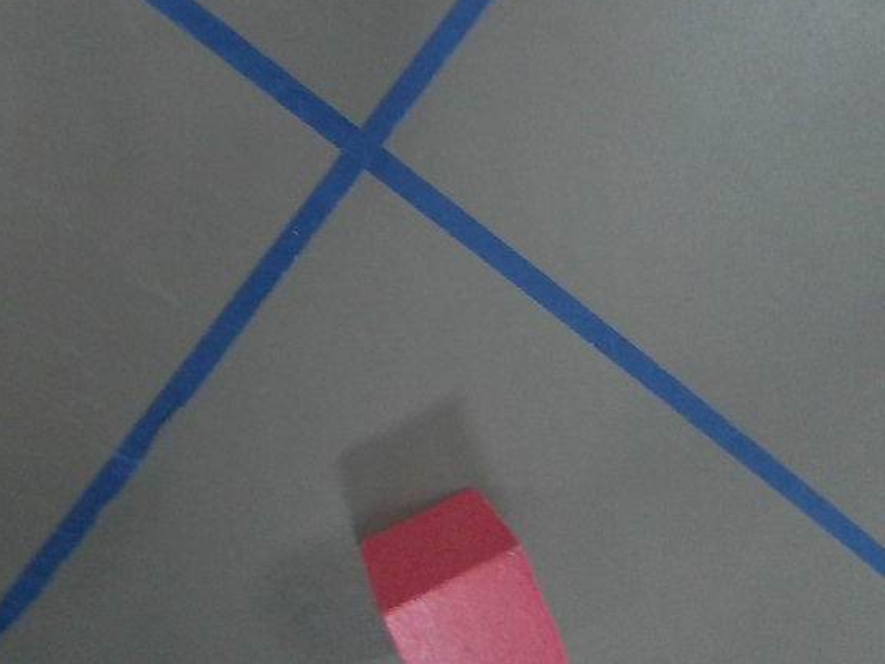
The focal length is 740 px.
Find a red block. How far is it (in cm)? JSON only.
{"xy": [452, 579], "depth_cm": 23.9}
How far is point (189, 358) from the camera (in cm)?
25.9
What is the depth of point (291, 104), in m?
0.25
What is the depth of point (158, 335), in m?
0.26
